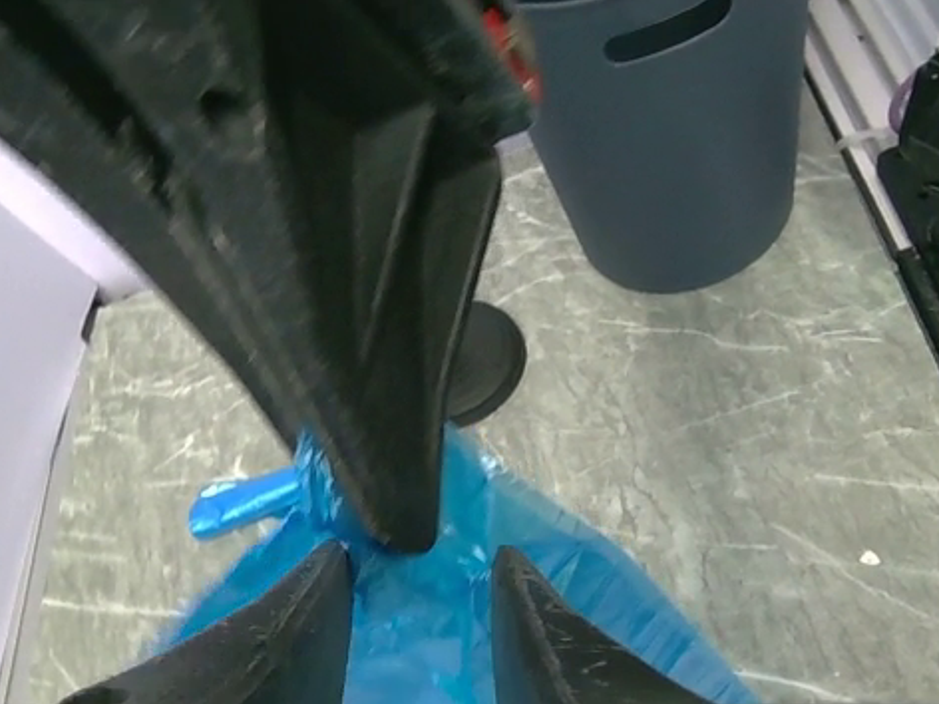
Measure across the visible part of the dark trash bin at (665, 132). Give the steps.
Physical size ~ 16.5 cm
Edge pixels: (534, 140), (796, 140)
Apparent size = 796 - 534 = 262 px
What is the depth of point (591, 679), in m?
0.085
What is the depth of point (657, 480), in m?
0.507
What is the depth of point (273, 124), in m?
0.103
